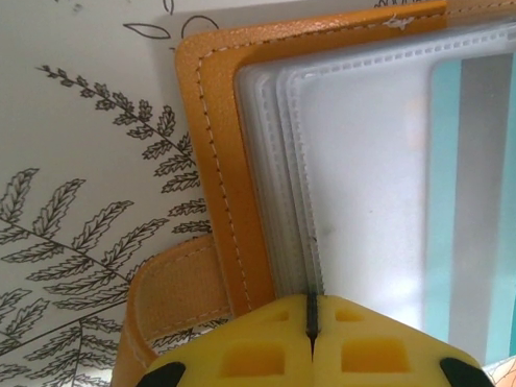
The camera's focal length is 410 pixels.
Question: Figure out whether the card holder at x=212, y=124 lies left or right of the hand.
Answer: Left.

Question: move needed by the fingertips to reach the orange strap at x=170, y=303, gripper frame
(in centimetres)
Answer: Left 3.1 centimeters; up 0.5 centimeters; back 0.2 centimeters.

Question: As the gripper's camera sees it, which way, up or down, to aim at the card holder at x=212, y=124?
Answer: Up.

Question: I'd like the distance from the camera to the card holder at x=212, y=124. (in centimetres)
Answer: Approx. 7.9 centimeters.

